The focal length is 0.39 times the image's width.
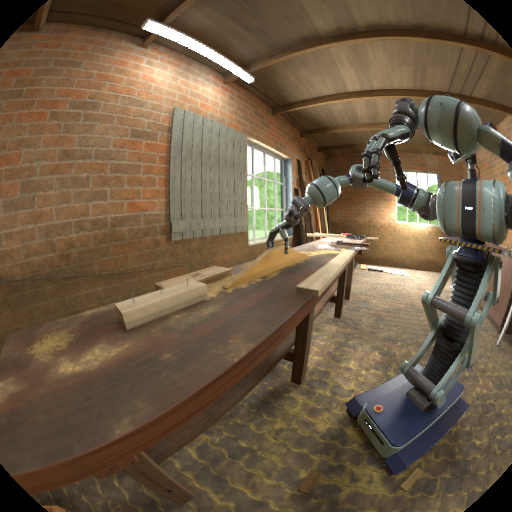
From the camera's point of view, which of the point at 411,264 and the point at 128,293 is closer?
the point at 128,293

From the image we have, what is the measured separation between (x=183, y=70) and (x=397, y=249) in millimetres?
4746

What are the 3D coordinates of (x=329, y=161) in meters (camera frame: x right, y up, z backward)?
(1.761, 2.264, -4.167)

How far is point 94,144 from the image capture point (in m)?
0.769

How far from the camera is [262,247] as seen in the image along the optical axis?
2335mm

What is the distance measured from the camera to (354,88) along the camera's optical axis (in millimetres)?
1495

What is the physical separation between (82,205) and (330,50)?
224.0cm

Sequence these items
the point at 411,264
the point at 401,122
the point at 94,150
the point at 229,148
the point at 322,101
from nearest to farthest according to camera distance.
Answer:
the point at 401,122, the point at 94,150, the point at 229,148, the point at 322,101, the point at 411,264

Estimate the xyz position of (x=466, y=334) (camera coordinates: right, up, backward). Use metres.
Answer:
(0.819, -0.305, -0.411)

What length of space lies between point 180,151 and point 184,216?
0.505m

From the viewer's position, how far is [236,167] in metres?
1.792

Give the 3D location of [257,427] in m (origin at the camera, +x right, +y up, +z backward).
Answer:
(0.008, -0.900, -0.769)

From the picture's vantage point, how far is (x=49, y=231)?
64.6cm

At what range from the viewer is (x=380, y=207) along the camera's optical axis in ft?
12.136

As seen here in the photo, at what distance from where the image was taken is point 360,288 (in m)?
2.698

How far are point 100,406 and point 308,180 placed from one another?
3781 mm

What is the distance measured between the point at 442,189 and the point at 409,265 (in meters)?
4.083

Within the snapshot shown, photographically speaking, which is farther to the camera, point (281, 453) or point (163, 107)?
point (163, 107)

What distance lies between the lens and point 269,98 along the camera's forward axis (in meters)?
1.950

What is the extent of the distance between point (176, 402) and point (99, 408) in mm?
119

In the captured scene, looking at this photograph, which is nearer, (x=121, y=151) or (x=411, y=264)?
(x=121, y=151)

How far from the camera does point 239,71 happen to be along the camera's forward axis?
1238mm

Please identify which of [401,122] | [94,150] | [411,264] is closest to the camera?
[401,122]
